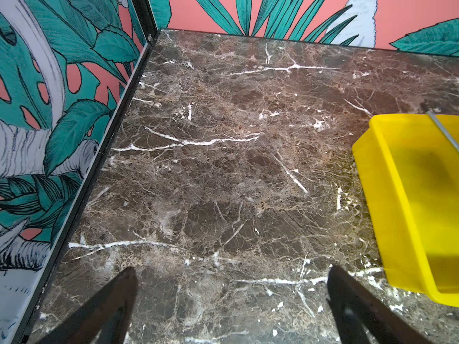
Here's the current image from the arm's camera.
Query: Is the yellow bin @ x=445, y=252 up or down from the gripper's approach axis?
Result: down
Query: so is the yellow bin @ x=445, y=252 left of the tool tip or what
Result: nope
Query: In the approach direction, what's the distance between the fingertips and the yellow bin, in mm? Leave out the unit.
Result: 144
